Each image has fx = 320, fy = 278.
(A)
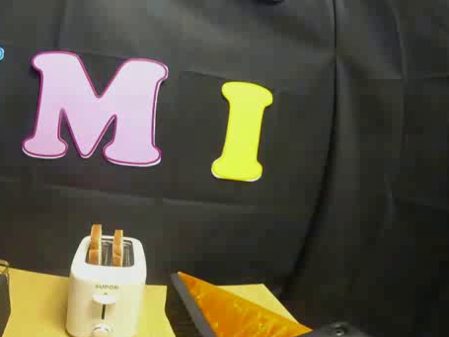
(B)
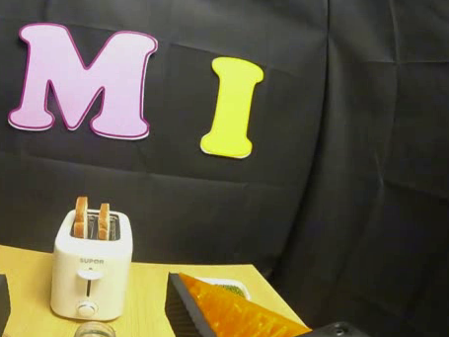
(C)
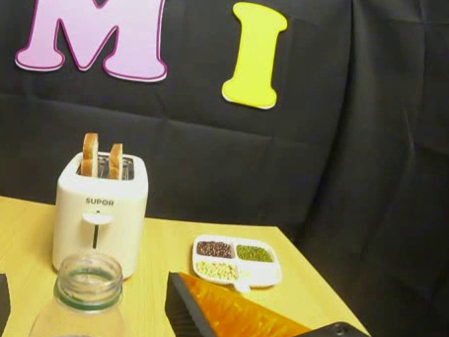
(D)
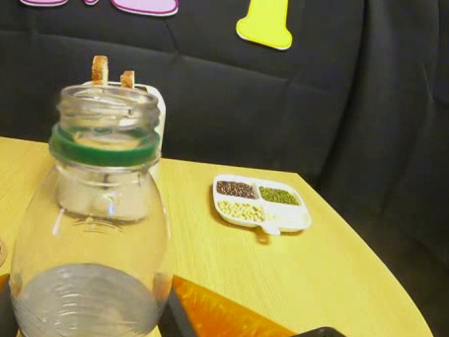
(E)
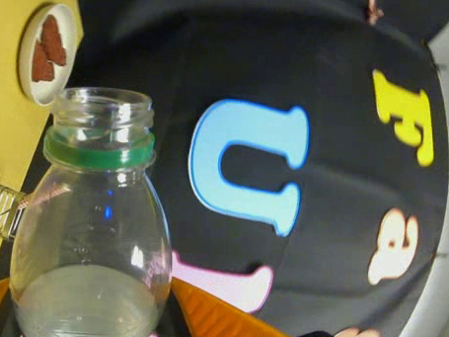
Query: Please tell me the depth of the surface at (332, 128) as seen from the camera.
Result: Roughly 34.5 inches
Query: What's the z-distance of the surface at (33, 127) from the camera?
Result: Roughly 21.7 inches
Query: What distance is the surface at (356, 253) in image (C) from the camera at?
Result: Roughly 35.3 inches
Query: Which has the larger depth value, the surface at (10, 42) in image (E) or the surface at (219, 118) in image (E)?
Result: The surface at (219, 118) in image (E)
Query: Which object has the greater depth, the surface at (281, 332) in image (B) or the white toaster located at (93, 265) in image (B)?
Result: The white toaster located at (93, 265) in image (B)
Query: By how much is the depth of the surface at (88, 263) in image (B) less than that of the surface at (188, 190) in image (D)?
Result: 4.0 inches
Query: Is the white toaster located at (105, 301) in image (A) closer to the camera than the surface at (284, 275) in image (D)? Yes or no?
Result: No
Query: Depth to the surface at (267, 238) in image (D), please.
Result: Roughly 17.1 inches
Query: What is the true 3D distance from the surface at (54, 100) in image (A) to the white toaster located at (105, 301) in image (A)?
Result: Roughly 21.9 inches
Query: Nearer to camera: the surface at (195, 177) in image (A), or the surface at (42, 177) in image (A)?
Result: The surface at (42, 177) in image (A)
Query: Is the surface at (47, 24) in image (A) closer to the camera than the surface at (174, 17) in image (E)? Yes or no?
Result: Yes
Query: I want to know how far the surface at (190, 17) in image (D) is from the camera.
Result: Roughly 25.0 inches
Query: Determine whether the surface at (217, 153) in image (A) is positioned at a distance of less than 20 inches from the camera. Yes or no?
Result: No
